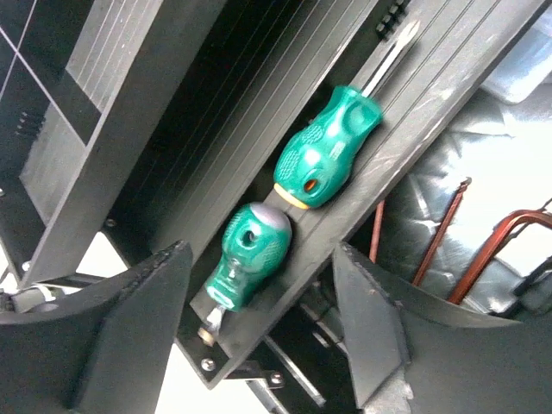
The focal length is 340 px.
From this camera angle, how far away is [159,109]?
153 mm

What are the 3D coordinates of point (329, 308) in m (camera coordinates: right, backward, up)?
(0.051, -0.320, -0.091)

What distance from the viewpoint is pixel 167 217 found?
0.23m

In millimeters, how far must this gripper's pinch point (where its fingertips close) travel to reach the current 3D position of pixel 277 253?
27

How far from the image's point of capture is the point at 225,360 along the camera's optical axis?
8.16 inches

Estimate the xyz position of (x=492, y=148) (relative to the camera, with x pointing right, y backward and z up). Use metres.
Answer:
(0.169, -0.260, 0.049)

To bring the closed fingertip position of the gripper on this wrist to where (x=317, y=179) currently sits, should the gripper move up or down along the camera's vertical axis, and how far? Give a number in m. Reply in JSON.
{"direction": "up", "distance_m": 0.031}

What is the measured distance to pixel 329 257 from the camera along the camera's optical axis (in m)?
0.17

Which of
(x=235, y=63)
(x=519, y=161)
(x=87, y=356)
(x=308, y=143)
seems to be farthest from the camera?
(x=519, y=161)

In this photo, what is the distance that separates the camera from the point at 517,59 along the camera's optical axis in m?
0.25

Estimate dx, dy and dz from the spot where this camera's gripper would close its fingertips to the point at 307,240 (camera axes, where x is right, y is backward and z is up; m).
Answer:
(0.023, -0.031, 0.002)

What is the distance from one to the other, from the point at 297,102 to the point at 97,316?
0.14 meters

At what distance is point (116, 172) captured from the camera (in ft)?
0.53

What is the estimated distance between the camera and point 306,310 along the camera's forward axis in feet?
1.08

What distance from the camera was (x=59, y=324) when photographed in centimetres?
6.2

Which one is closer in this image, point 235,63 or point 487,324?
point 487,324

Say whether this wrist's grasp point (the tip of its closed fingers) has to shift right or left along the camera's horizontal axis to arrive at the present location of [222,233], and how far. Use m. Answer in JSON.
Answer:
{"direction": "left", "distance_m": 0.024}

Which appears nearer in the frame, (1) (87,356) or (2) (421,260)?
(1) (87,356)

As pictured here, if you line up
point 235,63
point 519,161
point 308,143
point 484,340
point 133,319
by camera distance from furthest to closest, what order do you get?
point 519,161
point 235,63
point 308,143
point 133,319
point 484,340

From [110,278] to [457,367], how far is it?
9.2 cm

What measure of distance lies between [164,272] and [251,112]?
10.8 centimetres

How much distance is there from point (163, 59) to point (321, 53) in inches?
3.04

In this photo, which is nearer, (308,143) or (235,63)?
(308,143)

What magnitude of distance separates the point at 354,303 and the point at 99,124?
124 millimetres

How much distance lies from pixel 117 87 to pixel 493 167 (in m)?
0.27

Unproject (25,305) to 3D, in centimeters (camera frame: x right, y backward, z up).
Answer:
(-36.5, -48.6, -13.6)

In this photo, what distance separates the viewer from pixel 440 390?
0.06 m
